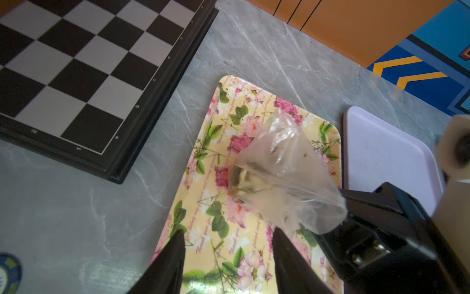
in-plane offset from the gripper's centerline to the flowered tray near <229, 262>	Left 0.1cm, down 9.5cm
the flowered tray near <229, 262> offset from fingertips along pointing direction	4.0cm
